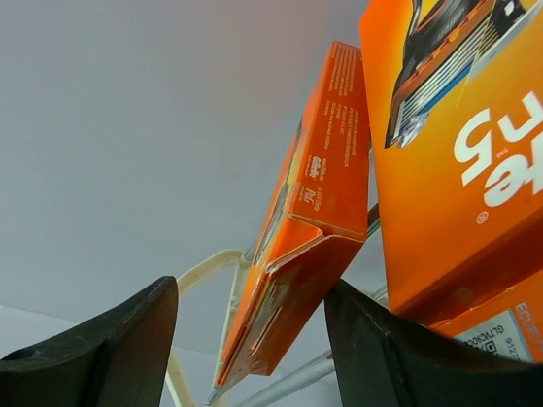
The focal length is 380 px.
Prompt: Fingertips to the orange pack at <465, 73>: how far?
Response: 98 mm

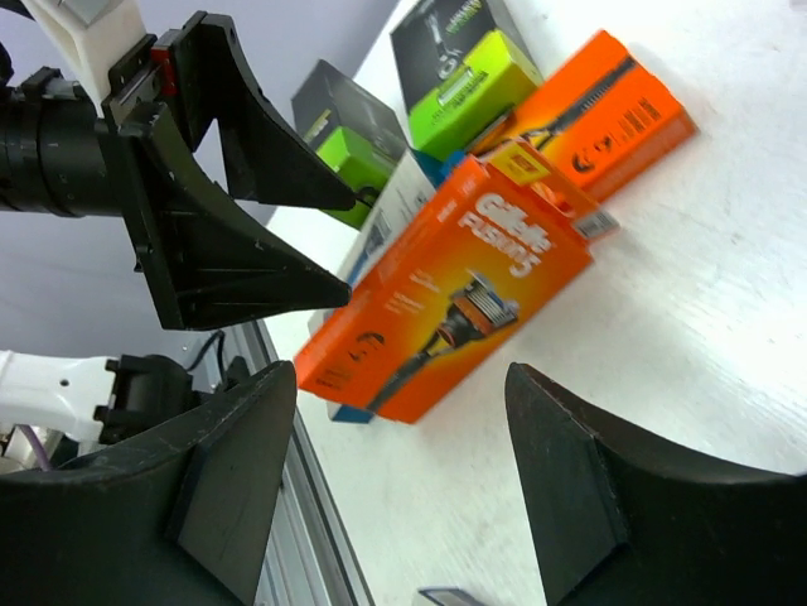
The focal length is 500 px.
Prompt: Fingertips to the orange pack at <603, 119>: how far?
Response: 233 mm

